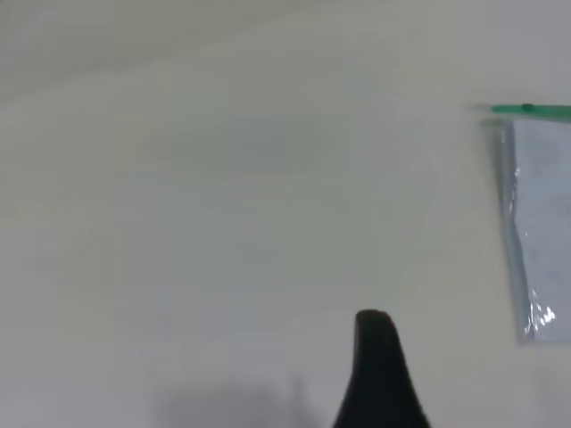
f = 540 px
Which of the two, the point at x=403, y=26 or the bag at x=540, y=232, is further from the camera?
The point at x=403, y=26

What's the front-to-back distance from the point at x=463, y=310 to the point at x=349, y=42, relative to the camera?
10.2 cm

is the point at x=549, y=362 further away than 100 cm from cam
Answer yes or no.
No

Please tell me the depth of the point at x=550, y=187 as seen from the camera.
54.8 cm

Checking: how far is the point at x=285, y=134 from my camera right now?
57.0 cm

